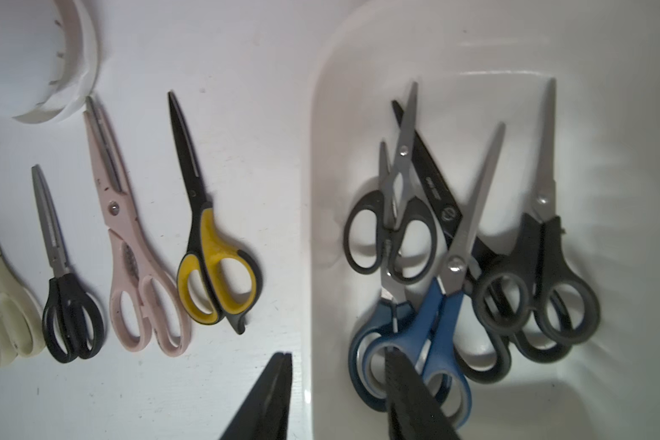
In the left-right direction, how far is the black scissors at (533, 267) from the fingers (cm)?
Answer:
Roughly 11.4 cm right.
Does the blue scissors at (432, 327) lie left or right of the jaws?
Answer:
Easy: right.
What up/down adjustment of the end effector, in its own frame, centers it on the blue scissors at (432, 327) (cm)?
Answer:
It's 5.5 cm down in the gripper's frame.
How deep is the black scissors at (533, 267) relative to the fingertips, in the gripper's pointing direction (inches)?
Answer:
Something like 2.7 in.
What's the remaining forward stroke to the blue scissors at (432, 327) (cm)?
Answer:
The blue scissors at (432, 327): 6.5 cm.
